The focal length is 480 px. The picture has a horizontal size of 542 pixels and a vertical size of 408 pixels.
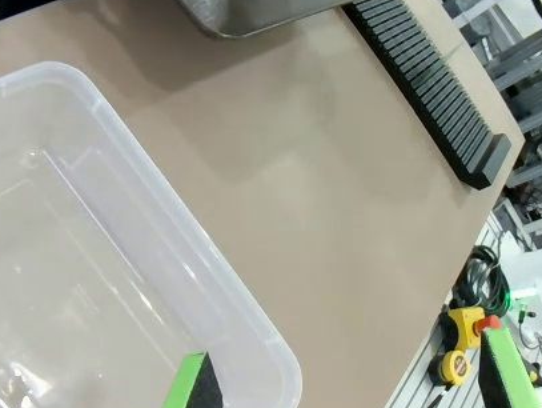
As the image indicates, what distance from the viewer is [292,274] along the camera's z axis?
1.730 ft

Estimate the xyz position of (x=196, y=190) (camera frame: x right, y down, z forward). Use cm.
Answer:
(-7.7, -1.5, 49.4)

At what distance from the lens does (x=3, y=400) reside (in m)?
0.319

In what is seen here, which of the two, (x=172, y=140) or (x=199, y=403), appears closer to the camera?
(x=199, y=403)

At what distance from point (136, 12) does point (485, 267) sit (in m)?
0.857

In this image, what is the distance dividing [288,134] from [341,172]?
9.1cm

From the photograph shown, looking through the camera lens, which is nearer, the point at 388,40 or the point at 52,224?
the point at 52,224

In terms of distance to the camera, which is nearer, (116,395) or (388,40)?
(116,395)

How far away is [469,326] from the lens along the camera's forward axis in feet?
2.701

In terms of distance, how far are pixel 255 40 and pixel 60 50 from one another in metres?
0.267

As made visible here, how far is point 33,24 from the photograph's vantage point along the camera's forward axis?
0.439 metres

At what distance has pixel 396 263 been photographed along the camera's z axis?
63.2 cm

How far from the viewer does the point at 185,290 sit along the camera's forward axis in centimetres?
40.0

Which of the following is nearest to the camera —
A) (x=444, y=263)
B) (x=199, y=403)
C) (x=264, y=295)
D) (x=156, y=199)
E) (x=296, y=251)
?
(x=199, y=403)

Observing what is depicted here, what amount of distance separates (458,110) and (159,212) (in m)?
0.674

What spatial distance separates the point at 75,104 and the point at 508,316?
3.138 feet

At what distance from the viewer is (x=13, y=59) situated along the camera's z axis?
417 mm

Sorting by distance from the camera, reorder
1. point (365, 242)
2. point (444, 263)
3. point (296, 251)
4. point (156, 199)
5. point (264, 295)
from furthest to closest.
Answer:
point (444, 263)
point (365, 242)
point (296, 251)
point (264, 295)
point (156, 199)

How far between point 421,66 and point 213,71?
43.8cm

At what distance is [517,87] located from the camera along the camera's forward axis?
2.548 m

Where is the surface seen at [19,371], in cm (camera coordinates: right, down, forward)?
(-20.3, 13.1, 33.6)

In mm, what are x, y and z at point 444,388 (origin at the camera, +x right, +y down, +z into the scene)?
(314, 338, 801)

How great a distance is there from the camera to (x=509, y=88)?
2582 mm
